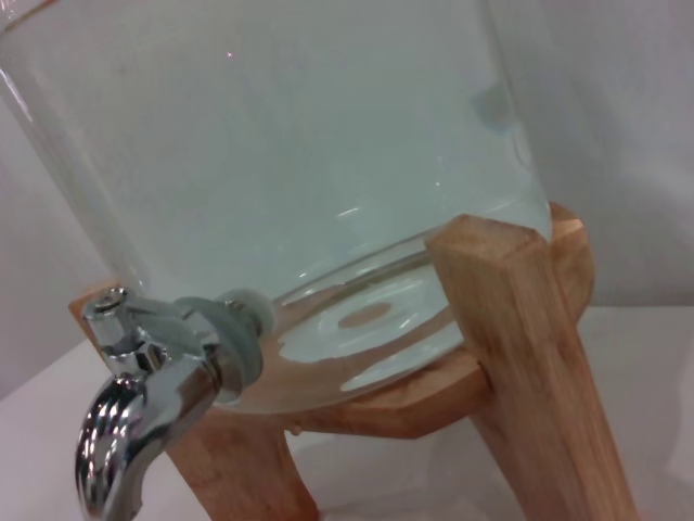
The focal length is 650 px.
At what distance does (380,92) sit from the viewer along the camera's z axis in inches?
7.88

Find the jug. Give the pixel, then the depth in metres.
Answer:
(283, 163), 0.202 metres

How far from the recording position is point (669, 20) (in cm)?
28.9

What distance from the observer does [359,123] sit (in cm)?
20.2

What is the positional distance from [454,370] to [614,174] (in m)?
0.199

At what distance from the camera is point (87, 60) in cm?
18.1

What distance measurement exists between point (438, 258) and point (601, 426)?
62 mm

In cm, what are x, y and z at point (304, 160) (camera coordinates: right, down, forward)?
(-1.6, -3.2, 20.3)

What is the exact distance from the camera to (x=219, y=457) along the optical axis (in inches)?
11.28

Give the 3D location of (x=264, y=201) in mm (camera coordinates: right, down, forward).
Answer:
(-28, -19, 206)

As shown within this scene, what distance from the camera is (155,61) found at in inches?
7.18

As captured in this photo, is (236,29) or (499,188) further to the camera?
(499,188)

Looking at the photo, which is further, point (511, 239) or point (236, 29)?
point (236, 29)

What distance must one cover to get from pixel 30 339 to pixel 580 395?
29.74 inches

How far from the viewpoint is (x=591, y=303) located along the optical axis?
15.43 inches

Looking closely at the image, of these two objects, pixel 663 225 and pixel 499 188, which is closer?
pixel 499 188

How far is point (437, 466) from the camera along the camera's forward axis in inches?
12.42

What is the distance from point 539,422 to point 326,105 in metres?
0.109
